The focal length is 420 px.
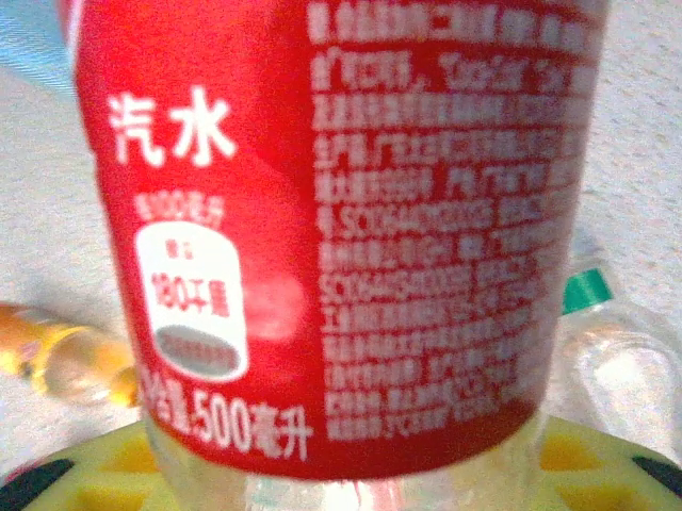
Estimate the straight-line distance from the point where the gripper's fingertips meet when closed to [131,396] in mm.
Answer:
302

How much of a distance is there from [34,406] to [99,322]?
0.117 meters

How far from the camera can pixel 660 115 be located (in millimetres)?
268

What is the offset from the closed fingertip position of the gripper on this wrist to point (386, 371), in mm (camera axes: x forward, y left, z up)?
(-37, -4, 20)

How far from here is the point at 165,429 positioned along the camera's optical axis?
0.067m

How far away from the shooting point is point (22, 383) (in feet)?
1.417

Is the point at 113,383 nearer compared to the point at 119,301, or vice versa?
the point at 113,383

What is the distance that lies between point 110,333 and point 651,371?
422 mm

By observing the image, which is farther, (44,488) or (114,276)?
(114,276)

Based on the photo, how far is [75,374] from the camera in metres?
0.352

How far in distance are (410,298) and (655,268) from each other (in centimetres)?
27.5

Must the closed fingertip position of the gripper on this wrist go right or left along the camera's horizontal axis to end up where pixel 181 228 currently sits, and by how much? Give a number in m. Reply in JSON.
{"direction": "left", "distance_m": 0.023}

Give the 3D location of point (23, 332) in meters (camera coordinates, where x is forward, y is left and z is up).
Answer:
(0.364, 0.281, -0.064)

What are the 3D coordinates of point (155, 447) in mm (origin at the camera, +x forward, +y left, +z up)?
(70, 32, -32)

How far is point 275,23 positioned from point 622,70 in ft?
1.053

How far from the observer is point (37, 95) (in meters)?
0.491

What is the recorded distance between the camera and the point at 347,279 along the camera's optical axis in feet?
0.177

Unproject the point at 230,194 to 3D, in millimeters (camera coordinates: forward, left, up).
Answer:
(52, 14, 8)

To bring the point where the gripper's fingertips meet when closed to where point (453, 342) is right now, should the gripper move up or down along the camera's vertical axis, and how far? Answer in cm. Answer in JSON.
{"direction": "up", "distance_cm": 2.3}

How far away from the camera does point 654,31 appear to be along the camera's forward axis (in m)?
0.276

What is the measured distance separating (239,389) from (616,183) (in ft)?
0.974

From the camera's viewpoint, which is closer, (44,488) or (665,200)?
(44,488)

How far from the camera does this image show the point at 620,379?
0.710 feet

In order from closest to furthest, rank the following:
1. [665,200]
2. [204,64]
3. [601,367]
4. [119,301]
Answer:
1. [204,64]
2. [601,367]
3. [665,200]
4. [119,301]

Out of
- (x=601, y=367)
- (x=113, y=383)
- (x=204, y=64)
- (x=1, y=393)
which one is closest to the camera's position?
(x=204, y=64)

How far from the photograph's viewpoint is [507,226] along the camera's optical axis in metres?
0.058
